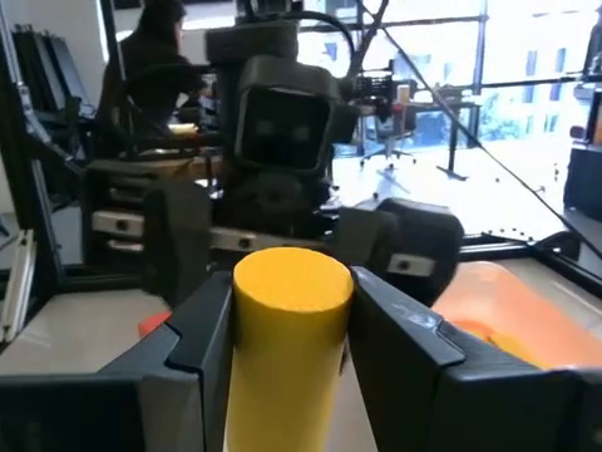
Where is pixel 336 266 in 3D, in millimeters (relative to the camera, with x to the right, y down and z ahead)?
(8, 10, 101)

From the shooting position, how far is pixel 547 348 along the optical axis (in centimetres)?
37.8

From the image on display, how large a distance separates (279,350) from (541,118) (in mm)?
4752

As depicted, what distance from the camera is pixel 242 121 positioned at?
0.632ft

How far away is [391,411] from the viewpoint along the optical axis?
8.3 cm

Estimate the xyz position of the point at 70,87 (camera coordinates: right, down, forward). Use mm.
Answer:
(-1933, -1167, 3225)

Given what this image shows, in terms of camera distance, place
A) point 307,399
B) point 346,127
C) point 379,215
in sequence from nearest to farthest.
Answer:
1. point 307,399
2. point 379,215
3. point 346,127

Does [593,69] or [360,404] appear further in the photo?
[593,69]

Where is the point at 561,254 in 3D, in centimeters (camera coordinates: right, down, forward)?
(36.7, 4.0, 61.6)

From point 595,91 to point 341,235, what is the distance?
4247mm

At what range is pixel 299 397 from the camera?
0.10m

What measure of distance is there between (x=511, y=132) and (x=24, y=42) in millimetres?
4474

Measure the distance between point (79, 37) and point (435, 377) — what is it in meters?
3.94

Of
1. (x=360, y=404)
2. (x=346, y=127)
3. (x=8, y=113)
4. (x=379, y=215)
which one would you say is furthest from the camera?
(x=8, y=113)

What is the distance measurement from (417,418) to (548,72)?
4.73 m

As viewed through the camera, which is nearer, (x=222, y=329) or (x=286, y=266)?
(x=222, y=329)

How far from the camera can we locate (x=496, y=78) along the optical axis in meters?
4.09

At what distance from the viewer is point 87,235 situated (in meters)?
0.19

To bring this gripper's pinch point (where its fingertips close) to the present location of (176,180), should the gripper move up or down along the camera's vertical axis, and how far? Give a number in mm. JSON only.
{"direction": "up", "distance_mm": 37}

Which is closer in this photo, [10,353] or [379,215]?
[379,215]

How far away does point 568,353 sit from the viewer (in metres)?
0.35

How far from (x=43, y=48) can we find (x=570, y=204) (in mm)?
4324

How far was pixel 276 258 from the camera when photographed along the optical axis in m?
0.10

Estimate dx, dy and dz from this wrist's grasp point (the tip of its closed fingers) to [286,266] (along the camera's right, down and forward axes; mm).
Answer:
(-3, -8, -11)

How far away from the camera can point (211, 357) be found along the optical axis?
67 millimetres

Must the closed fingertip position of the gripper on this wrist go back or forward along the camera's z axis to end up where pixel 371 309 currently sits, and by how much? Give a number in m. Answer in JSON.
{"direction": "back", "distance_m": 0.019}

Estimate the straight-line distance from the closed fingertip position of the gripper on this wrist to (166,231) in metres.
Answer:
0.08
